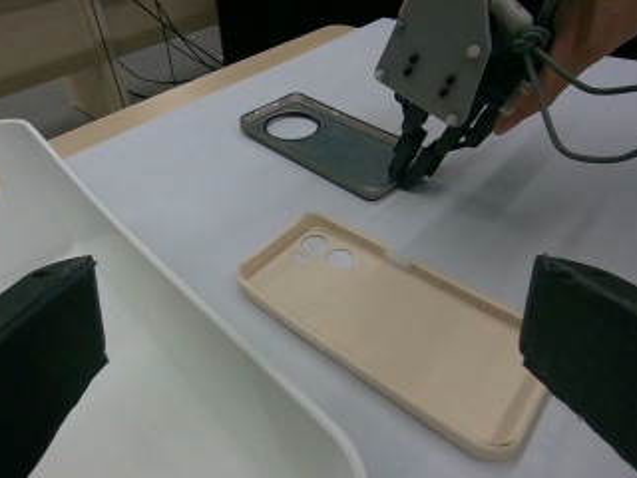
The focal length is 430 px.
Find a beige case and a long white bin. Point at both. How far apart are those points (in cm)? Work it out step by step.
Beige case: pixel (419, 333), depth: about 23.4 cm
Long white bin: pixel (190, 411), depth: about 20.9 cm
Difference in the image plane: about 12.3 cm
Depth difference = 23.4 - 20.9 = 2.5 cm
Total distance = sqrt(difference in the image plane^2 + depth difference^2) = sqrt(12.3^2 + 2.5^2) = 12.6 cm
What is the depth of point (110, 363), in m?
0.23
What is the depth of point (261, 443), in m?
0.17
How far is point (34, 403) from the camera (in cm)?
6.9
